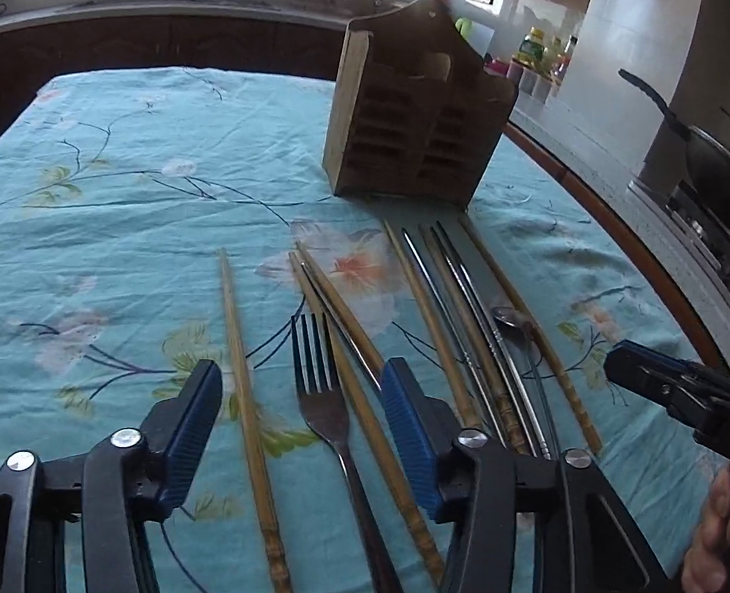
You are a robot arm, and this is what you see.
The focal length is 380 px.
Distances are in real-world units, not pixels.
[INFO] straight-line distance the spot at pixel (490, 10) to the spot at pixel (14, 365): 185.3cm
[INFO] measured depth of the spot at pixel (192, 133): 31.9cm
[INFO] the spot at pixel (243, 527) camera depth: 12.4cm
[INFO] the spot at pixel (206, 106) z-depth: 37.1cm
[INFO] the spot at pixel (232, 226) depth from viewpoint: 24.2cm
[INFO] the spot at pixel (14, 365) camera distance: 12.2cm
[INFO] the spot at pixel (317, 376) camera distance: 18.5cm
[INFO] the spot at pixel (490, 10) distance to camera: 124.2cm
